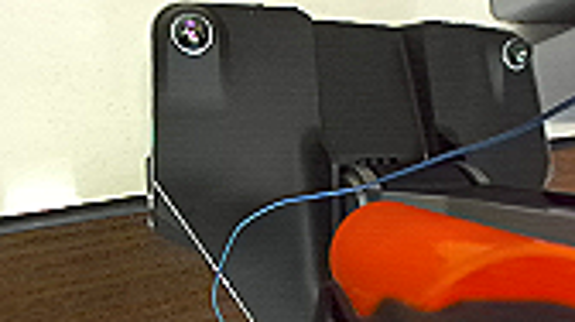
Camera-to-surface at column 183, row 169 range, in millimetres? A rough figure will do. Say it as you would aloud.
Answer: Three hundred ninety-four millimetres
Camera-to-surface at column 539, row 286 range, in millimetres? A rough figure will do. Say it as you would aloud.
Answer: One hundred ninety-nine millimetres
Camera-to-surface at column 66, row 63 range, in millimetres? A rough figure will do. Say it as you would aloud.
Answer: Six hundred thirty-nine millimetres
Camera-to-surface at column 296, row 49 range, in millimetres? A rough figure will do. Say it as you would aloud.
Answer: Four hundred fifty-two millimetres
